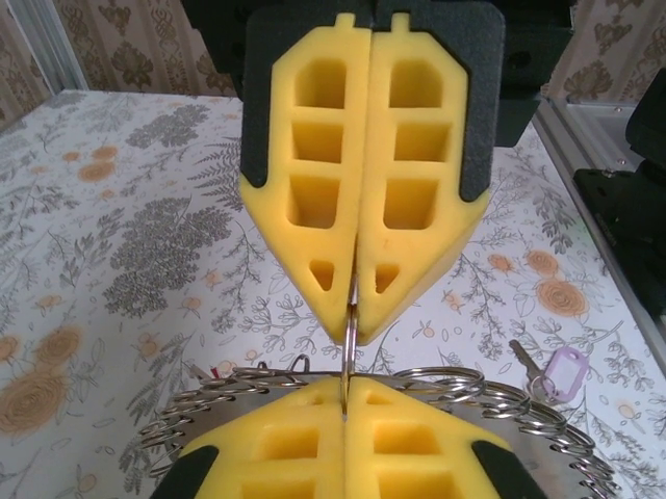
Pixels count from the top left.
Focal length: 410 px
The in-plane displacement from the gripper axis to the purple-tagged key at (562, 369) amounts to 15.8 cm right and 12.9 cm down.
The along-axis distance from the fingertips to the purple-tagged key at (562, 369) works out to 15.1 cm.
